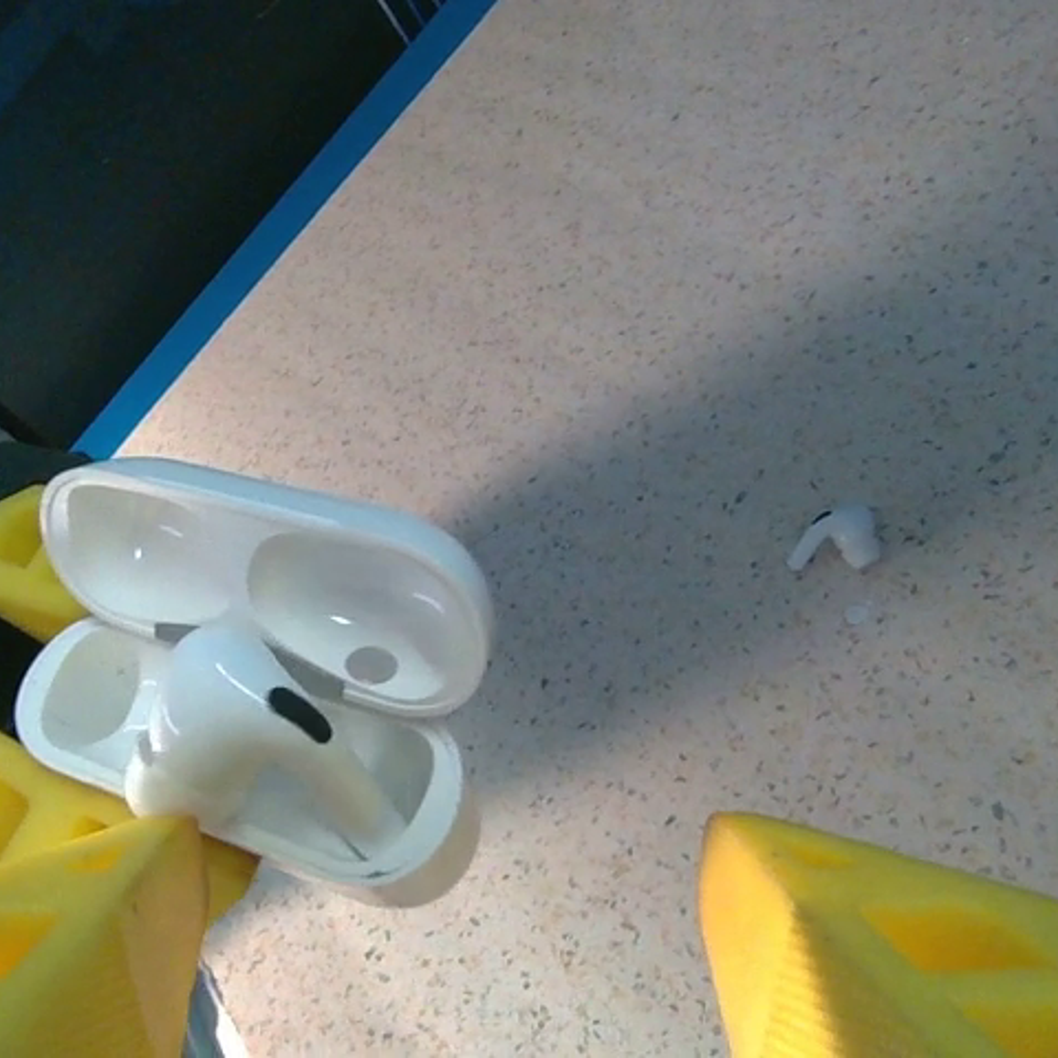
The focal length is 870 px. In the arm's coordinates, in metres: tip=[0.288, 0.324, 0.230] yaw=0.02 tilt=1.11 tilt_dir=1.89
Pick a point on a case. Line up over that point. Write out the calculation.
Case: at (355, 609)
Where the gripper would land: (459, 861)
Error right in the image ≈ -0.004 m
Error up in the image ≈ 0.024 m
Image right, in the arm's axes = (cos(yaw), sin(yaw)) = (cos(0.02), sin(0.02)) = (1.000, 0.020)
Image up, in the arm's axes = (-sin(yaw), cos(yaw)) = (-0.020, 1.000)
Move = error right * image right + error up * image up = -0.004 * (1.000, 0.020) + 0.024 * (-0.020, 1.000) = (-0.004, 0.024) m
Goal = tip + move = (0.288, 0.324) + (-0.004, 0.024) = (0.284, 0.348) m
Length of the move = sqrt((-0.004)^2 + 0.024^2) = 0.024 m
Lined up before the move (within 0.02 m)? 0.024 >= 0.02, so no
